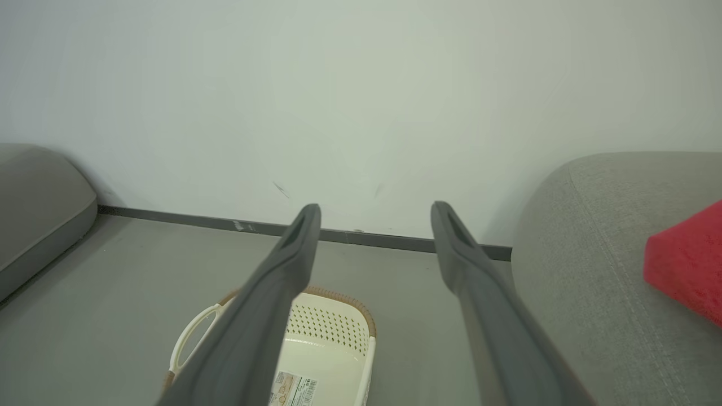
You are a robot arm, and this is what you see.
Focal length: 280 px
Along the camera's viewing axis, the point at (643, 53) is 0.332 meters out.
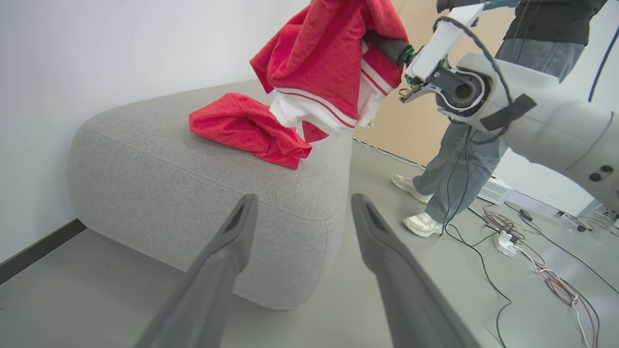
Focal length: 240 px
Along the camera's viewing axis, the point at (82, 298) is 0.437 meters out.
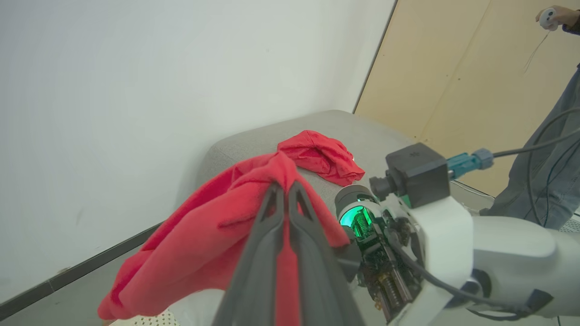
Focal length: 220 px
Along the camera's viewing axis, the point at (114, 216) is 0.537 meters out.
